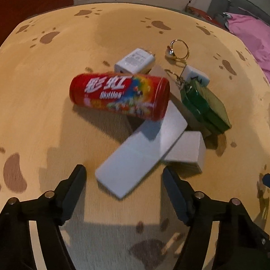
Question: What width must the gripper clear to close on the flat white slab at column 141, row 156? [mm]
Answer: 34 millimetres

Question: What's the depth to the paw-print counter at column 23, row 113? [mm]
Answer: 141 millimetres

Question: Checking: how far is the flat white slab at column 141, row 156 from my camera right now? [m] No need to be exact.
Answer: 0.12 metres

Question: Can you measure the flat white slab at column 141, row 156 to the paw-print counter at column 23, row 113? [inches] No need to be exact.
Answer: 6 inches

